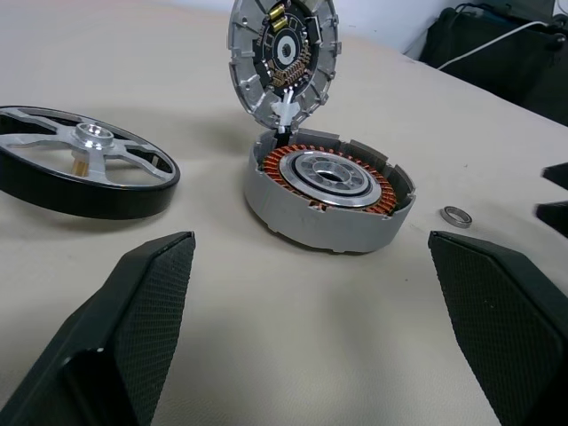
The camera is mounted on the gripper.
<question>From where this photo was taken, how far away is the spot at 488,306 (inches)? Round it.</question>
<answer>3</answer>
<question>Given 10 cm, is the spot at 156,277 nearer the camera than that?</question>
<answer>yes</answer>
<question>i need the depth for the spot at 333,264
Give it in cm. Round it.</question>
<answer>17</answer>
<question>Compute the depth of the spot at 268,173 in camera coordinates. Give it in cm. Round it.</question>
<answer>18</answer>
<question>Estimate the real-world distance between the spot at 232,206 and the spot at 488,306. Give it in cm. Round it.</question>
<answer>14</answer>
